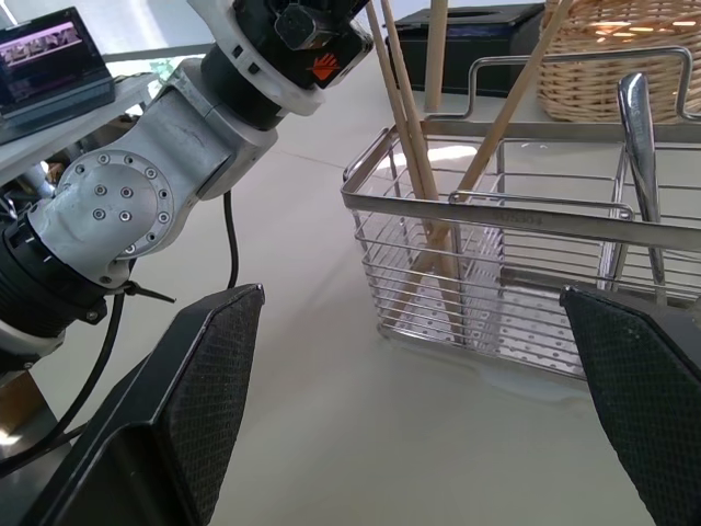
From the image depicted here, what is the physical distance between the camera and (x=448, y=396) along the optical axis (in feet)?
0.92

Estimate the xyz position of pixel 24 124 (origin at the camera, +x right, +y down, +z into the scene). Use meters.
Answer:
(-0.746, -0.323, 0.995)

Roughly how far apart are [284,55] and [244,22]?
0.067 ft

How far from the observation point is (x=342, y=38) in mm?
187

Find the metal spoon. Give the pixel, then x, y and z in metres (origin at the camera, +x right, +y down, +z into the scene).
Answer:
(638,164), at (0.136, -0.046, 0.200)

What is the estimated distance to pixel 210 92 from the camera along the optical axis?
0.20 meters

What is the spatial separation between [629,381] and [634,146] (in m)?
0.17

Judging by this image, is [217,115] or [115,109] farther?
[115,109]

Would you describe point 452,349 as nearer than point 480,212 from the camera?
No

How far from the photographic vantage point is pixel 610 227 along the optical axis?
6.92 inches

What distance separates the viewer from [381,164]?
28.0 cm

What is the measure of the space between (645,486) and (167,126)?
0.709 feet

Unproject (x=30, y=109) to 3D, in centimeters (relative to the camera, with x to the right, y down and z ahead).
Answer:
(-73.5, -36.0, 99.7)

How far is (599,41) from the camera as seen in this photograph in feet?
1.36

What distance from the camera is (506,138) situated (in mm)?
253

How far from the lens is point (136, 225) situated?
210mm

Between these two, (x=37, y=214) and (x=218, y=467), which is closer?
(x=218, y=467)

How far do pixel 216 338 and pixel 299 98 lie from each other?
154 mm
